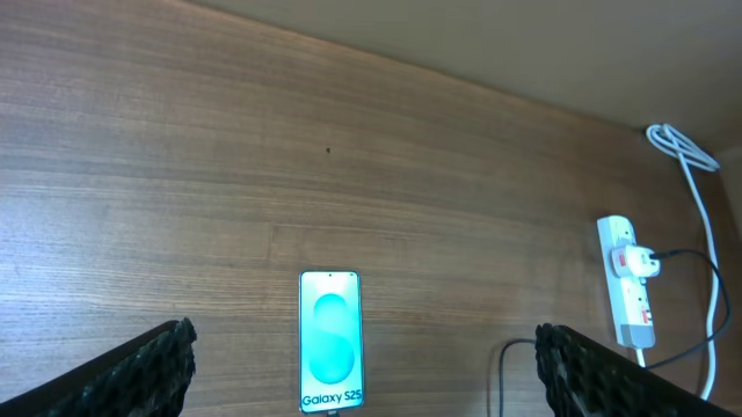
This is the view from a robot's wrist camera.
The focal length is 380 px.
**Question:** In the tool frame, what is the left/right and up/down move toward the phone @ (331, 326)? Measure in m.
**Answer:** Shift 0.04 meters to the left and 0.22 meters down.

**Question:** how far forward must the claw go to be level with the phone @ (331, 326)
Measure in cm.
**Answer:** Looks like 24 centimeters.

